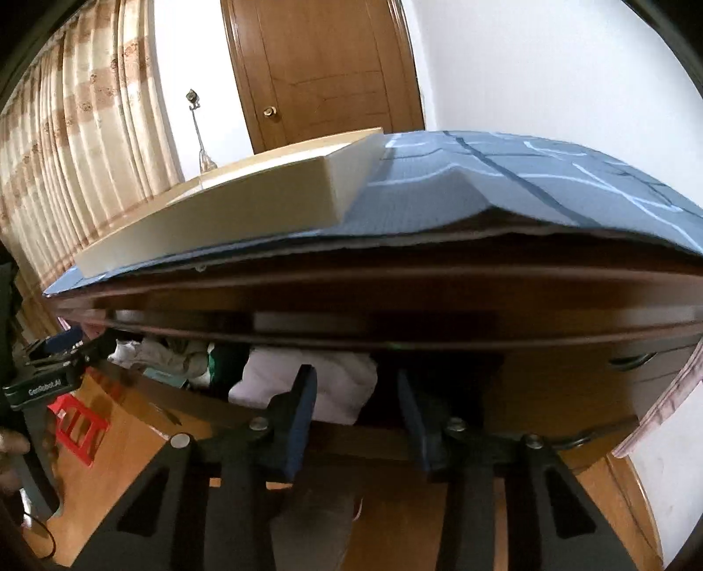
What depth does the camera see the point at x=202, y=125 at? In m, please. 1.010 m
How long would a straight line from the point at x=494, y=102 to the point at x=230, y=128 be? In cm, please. 120.8 cm
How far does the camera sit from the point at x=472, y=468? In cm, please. 5.6 cm
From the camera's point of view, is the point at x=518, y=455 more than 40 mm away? yes
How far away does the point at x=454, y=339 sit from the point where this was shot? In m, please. 0.088 m
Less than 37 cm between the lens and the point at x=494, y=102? no
